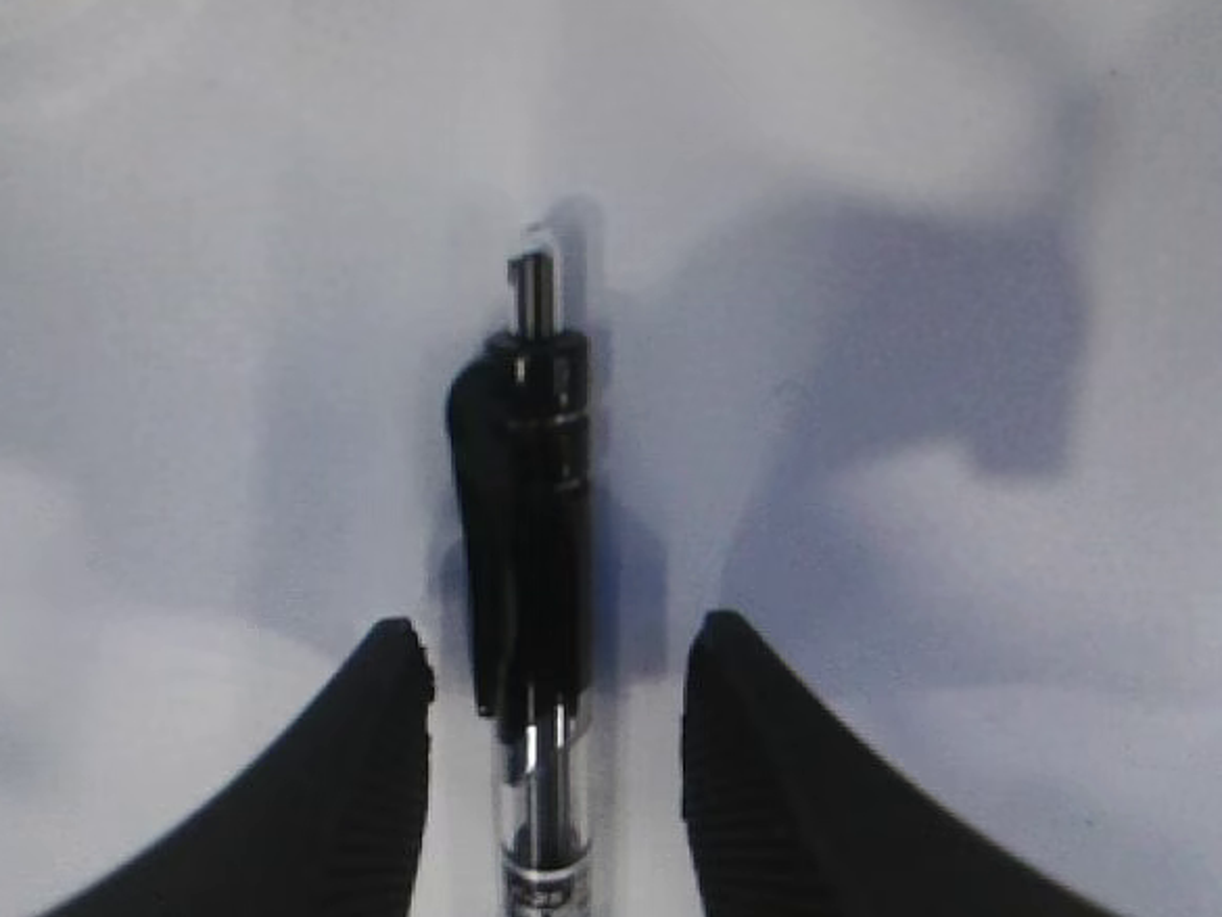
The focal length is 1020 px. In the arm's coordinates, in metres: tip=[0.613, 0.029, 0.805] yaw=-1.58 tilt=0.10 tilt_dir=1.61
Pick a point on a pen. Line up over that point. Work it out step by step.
Pen: pixel (539, 512)
Going straight down, the gripper lands at: (547, 645)
Error right in the picture ≈ -0.001 m
Error up in the picture ≈ 0.019 m
Picture right, in the arm's axes = (cos(yaw), sin(yaw)) = (cos(-1.58), sin(-1.58)) = (-0.009, -1.000)
Picture up, in the arm's axes = (-sin(yaw), cos(yaw)) = (1.000, -0.009)
Move = error right × picture right + error up × picture up = -0.001 × (-0.009, -1.000) + 0.019 × (1.000, -0.009) = (0.019, 0.001) m
Target = tip + move = (0.613, 0.029) + (0.019, 0.001) = (0.632, 0.030) m
Length of the move = √(0.019² + 0.001²) = 0.019 m
Lined up to begin with (within 0.02 m)? 0.019 < 0.02, so yes
